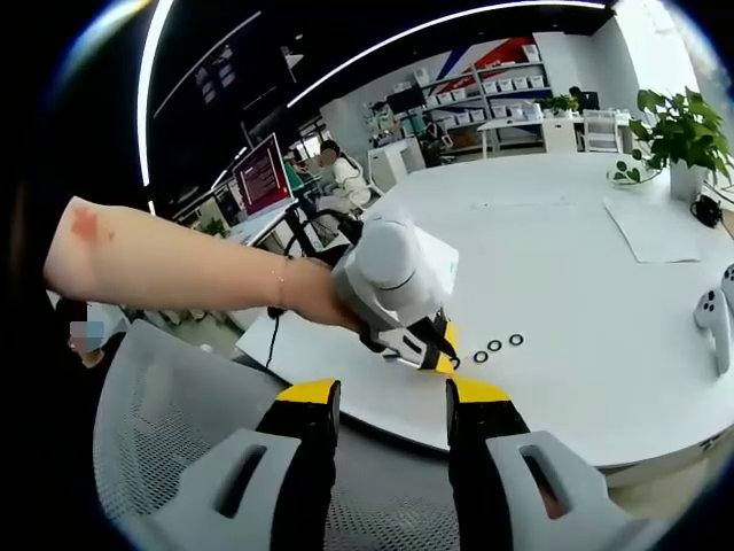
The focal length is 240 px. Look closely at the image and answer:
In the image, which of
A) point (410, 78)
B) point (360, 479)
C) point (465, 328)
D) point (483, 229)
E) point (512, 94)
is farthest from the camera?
point (410, 78)

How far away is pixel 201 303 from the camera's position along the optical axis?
0.171 m

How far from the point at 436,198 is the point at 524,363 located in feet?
2.174

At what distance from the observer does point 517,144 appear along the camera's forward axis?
3.757m

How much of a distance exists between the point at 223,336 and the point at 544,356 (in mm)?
2762

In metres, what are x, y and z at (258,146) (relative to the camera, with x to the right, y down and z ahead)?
(-0.435, -0.459, 0.698)

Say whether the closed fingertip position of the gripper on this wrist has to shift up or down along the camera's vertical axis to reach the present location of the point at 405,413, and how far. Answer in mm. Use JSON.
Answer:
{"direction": "down", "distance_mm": 109}

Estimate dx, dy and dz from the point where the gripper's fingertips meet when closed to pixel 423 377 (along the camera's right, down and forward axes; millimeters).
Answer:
(44, 74, 158)

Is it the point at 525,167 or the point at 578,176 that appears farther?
the point at 525,167

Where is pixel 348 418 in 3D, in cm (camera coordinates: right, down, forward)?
(-4.3, 19.1, 28.1)

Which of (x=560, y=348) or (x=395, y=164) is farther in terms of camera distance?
(x=395, y=164)

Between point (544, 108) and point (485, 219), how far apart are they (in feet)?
10.399

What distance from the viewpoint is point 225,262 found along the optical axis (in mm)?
175

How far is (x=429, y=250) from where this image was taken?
0.152 m

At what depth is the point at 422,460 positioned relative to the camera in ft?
0.663

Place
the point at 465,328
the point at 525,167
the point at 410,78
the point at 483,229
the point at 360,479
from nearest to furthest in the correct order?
1. the point at 360,479
2. the point at 465,328
3. the point at 483,229
4. the point at 525,167
5. the point at 410,78

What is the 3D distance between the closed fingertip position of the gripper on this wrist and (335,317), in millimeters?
89

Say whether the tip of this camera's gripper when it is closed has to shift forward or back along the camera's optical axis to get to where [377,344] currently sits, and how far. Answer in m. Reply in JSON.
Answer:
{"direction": "forward", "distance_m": 0.076}

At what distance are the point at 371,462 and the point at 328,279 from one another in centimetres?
21.5

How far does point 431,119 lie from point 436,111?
0.234m

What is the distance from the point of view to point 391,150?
129.47 inches

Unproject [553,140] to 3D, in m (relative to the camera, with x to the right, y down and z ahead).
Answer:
(1.966, -1.528, 1.913)

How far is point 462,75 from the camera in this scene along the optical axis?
3584 millimetres

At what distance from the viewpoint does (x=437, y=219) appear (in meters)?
0.642

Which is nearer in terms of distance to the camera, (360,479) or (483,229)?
(360,479)

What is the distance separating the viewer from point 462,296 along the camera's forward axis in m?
0.375

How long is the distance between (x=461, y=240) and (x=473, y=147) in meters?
4.873
